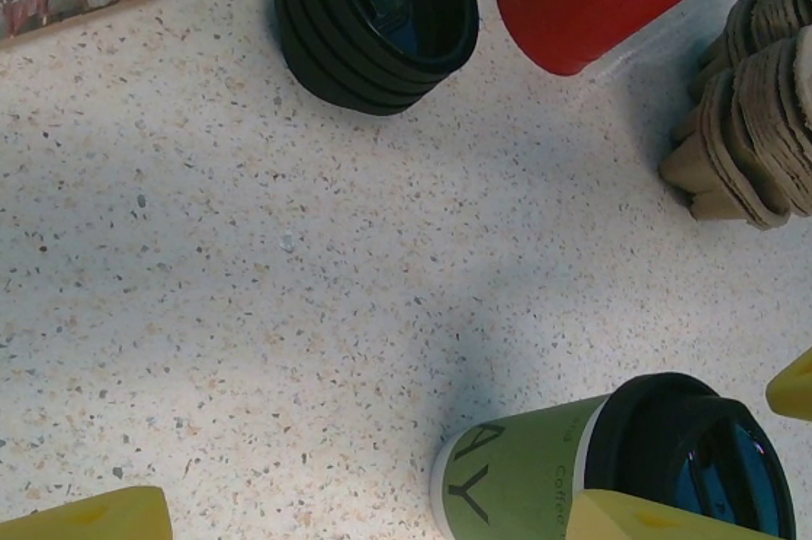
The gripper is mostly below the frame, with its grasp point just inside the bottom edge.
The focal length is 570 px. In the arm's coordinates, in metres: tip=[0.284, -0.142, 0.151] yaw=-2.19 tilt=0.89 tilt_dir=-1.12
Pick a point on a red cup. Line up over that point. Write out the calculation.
Red cup: at (568, 12)
Going straight down, the gripper lands at: (174, 489)
Error right in the picture ≈ 0.194 m
Error up in the picture ≈ 0.274 m
Picture right, in the arm's axes = (cos(yaw), sin(yaw)) = (cos(-2.19), sin(-2.19)) = (-0.580, -0.814)
Picture up, in the arm's axes = (-sin(yaw), cos(yaw)) = (0.814, -0.580)
Move = error right × picture right + error up × picture up = 0.194 × (-0.580, -0.814) + 0.274 × (0.814, -0.580) = (0.111, -0.317) m
Goal = tip + move = (0.284, -0.142) + (0.111, -0.317) = (0.395, -0.459) m
Distance to move = √(0.111² + (-0.317)²) = 0.336 m
Already lined up (within 0.02 m)? 0.336 ≥ 0.02, so no
